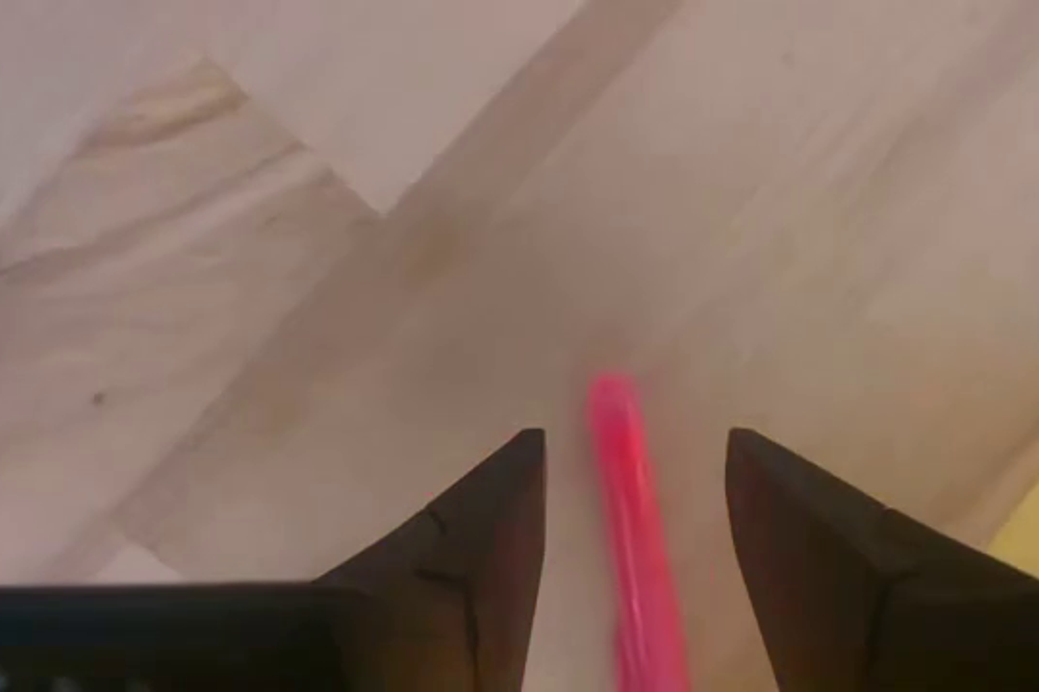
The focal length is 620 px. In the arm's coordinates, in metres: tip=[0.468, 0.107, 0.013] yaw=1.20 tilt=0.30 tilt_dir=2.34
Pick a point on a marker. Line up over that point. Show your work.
Marker: pixel (626, 504)
Spot straight below the gripper: (623, 434)
Offset right in the picture: about 0.000 m
Offset up in the picture: about -0.014 m
Picture right, in the arm's axes = (cos(yaw), sin(yaw)) = (cos(1.20), sin(1.20)) = (0.362, 0.932)
Picture up, in the arm's axes = (-sin(yaw), cos(yaw)) = (-0.932, 0.362)
Move = offset right * picture right + offset up * picture up = 0.000 * (0.362, 0.932) + (-0.014) * (-0.932, 0.362) = (0.013, -0.005) m
Target = tip + move = (0.468, 0.107) + (0.013, -0.005) = (0.481, 0.102) m
Distance to move = sqrt(0.013^2 + (-0.005)^2) = 0.014 m
Lined up before the move (within 0.02 m)? 0.014 < 0.02, so yes
